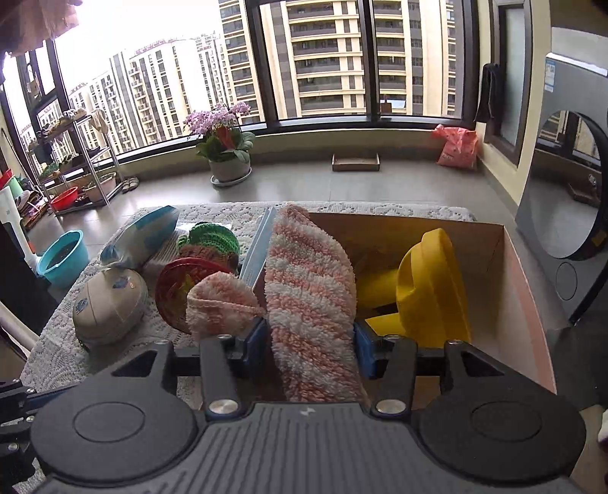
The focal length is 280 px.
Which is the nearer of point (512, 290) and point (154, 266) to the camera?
point (512, 290)

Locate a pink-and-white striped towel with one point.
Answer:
[312, 288]

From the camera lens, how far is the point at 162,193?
1.778m

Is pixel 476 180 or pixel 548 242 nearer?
pixel 548 242

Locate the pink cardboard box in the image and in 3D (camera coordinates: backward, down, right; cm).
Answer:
(520,276), at (-17.2, 1.5, 16.2)

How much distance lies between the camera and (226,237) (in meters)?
0.262

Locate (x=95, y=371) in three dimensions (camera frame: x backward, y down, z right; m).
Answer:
(-0.207, 0.113, -0.211)

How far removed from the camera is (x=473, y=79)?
1317mm

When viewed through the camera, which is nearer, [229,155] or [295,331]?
[295,331]

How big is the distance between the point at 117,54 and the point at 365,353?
2596 millimetres

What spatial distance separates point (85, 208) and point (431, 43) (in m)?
2.997

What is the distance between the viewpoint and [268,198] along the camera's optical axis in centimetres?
150.3

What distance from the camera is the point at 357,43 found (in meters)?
1.368

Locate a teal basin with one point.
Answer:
[61, 258]

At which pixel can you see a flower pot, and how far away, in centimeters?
(227, 151), 155.6 centimeters

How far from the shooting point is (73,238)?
129.3 cm

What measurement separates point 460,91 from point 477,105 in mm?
152

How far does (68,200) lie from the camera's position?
197.1cm

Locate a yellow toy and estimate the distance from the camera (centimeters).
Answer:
[429, 288], 15.5 centimeters

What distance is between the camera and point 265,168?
1.797 m

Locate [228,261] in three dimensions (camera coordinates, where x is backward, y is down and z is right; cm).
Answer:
(-23.0, 0.4, -6.6)

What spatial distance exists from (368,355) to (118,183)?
2.686 metres
